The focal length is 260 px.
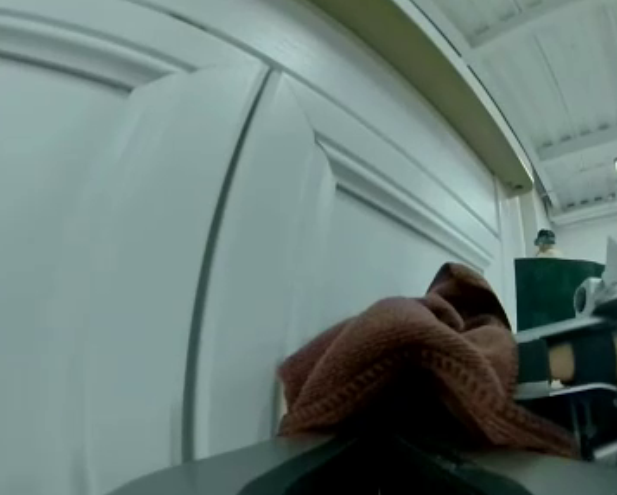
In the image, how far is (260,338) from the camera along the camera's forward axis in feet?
0.324

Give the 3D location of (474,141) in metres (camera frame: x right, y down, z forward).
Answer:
(0.183, -0.132, 0.260)

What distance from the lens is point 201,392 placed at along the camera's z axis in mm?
83

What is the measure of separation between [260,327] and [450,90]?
26.3 centimetres

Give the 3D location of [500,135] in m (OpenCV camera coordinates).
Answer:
(0.208, -0.138, 0.242)

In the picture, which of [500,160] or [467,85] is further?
[500,160]

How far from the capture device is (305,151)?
5.18 inches

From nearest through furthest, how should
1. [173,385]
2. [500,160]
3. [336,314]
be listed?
1. [173,385]
2. [336,314]
3. [500,160]

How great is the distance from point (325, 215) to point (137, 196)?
0.081 m

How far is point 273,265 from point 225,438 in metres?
0.070

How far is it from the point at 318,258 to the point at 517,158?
12.35 inches

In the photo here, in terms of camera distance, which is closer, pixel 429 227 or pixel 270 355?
pixel 270 355

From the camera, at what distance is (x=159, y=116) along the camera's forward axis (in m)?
0.099

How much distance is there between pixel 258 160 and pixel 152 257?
5.9cm

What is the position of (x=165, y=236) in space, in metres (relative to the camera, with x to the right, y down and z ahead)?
(-0.051, -0.005, 0.092)

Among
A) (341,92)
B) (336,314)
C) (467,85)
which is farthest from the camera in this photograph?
(467,85)

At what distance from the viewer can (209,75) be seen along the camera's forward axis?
0.114 metres

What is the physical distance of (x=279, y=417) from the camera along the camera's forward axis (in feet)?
0.303

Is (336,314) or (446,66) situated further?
(446,66)

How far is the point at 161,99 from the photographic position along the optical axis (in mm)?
101

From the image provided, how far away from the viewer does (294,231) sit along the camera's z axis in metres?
0.119

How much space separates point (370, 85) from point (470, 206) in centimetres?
14.8

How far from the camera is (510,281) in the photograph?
0.260m
